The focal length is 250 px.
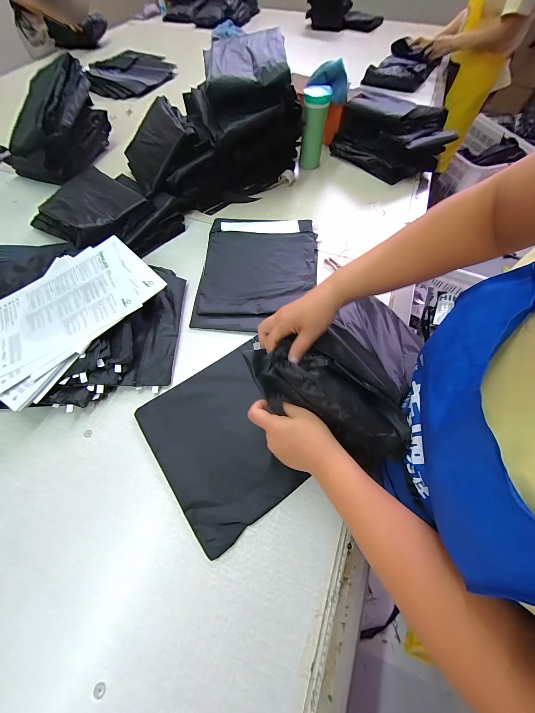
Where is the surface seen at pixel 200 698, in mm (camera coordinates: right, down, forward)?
(-81, 417, 310)

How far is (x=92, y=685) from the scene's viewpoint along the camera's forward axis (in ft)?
1.049

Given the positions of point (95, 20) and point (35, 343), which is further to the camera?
point (95, 20)

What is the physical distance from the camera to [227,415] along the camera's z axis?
0.469 meters

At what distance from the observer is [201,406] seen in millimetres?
473

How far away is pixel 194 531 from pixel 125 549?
0.109m

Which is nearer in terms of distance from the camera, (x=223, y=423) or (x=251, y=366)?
(x=251, y=366)

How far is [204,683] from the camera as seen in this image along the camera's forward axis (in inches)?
12.45

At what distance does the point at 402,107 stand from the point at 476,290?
1716 mm

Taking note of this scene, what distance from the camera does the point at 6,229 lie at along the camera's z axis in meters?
0.717

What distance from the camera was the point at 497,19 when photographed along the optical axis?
1336 mm

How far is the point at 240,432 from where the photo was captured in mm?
457

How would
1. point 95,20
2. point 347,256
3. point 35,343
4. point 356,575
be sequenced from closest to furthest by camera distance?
point 356,575 < point 35,343 < point 347,256 < point 95,20

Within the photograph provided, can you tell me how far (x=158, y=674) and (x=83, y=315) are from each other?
570mm

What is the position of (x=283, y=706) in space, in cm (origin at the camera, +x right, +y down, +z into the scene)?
(1.9, 41.9, 30.5)

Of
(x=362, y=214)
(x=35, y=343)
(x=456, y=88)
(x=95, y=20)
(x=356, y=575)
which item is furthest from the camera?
(x=456, y=88)

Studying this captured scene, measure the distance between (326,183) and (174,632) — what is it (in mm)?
1116

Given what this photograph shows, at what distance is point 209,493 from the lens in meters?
0.407

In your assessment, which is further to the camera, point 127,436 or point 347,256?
point 347,256

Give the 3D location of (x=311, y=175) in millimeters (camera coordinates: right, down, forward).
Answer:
(147, -608, 856)

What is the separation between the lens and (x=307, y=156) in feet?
2.948

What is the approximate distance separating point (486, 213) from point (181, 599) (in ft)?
2.001

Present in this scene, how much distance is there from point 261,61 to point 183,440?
0.894m
